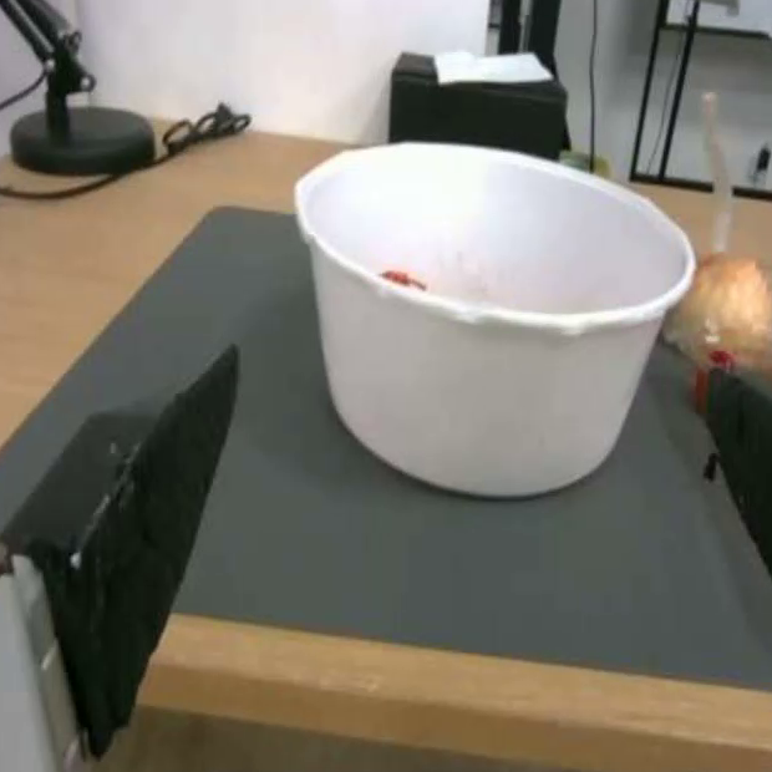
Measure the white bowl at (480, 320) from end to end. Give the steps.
Real size: about 17.7 cm
Opposite edges: (314, 277), (645, 363)
Size in pixels = sqrt((645 - 314)^2 + (363 - 277)^2) = 342 px
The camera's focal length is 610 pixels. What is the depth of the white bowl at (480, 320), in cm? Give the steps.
Distance = focal length * real size / size in pixels = 610 * 17.7 / 342 = 31.6 cm
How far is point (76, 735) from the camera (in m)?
0.076
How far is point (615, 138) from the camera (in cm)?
292.3
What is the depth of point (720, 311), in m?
0.450
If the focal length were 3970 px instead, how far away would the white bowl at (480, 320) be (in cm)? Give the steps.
Distance = focal length * real size / size in pixels = 3970 * 17.7 / 342 = 205.5 cm
